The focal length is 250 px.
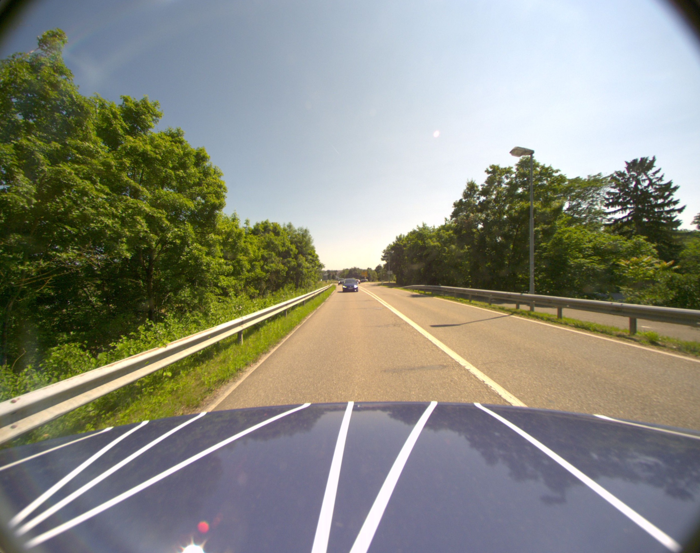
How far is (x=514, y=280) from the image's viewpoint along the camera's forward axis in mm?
17943

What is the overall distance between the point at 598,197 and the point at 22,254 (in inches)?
2724

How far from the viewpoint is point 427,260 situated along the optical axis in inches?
1283

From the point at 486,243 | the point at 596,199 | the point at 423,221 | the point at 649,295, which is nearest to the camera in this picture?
the point at 649,295

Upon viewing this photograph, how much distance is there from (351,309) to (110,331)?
9.49 m

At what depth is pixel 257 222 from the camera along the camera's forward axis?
94.2 feet

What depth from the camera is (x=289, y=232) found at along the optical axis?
3260cm

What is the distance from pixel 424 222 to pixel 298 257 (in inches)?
800

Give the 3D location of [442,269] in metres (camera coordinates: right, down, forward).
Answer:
(12.30, -1.26, 33.21)

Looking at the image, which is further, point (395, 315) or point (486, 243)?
point (486, 243)

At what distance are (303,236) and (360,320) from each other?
25959 millimetres

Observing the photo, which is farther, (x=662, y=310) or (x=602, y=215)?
(x=602, y=215)

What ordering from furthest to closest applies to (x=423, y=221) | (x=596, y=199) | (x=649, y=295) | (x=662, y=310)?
(x=596, y=199)
(x=423, y=221)
(x=649, y=295)
(x=662, y=310)

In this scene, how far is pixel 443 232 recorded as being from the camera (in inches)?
1280

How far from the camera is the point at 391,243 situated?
62.9 metres

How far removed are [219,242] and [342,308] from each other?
22.5ft

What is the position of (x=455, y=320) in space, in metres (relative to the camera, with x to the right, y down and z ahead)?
(3.71, 1.48, 8.71)

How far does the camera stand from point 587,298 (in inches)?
524

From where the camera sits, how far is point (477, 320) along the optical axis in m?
8.77

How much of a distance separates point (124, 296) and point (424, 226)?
36115 millimetres

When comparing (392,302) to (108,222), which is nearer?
(108,222)

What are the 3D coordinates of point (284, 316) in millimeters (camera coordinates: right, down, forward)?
(-2629, 1436, 9628)

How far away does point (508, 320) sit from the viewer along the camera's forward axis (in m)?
8.48
